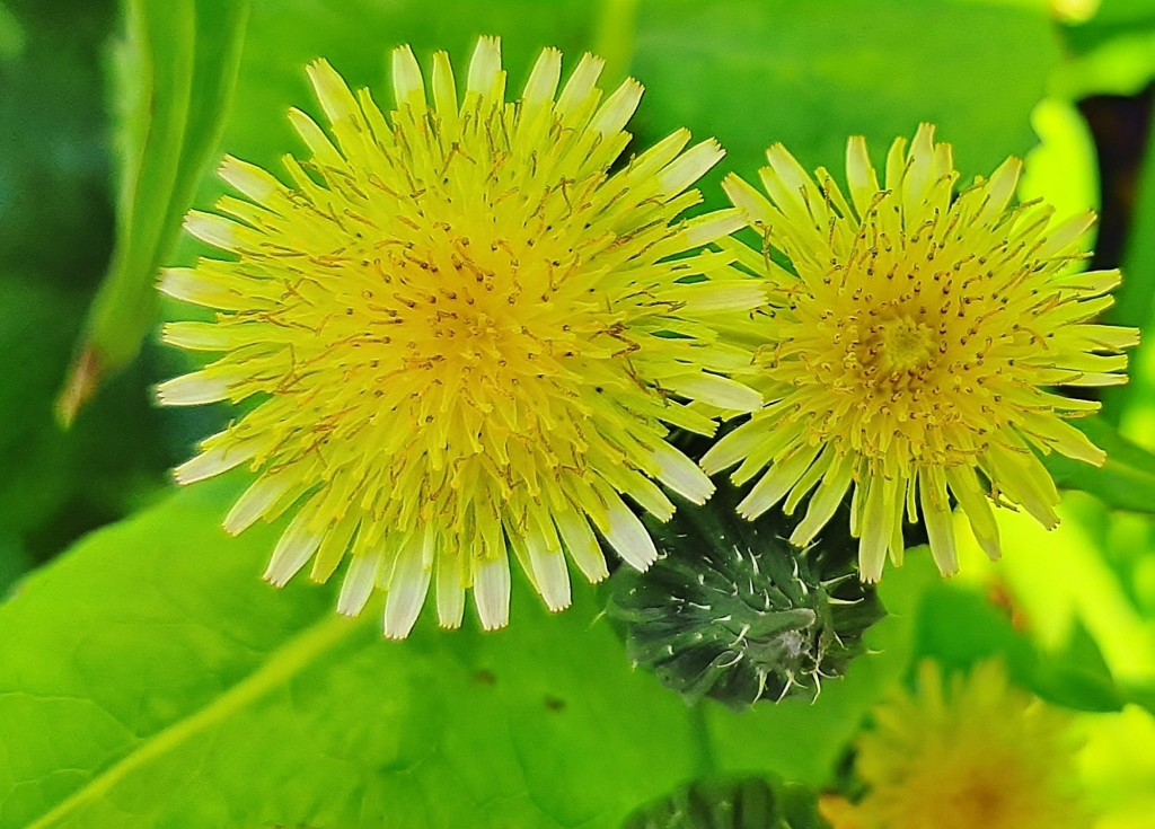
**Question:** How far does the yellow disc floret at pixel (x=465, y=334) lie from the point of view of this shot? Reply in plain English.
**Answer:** Its depth is about 2.9 inches.

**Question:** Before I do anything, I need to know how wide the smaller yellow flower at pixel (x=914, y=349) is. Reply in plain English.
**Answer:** About 0.8 inches, judging by the image.

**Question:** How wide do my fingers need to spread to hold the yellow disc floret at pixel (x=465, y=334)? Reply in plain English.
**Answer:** Roughly 1.1 inches.

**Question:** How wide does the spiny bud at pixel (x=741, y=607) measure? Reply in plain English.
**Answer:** 0.5 inches, roughly.

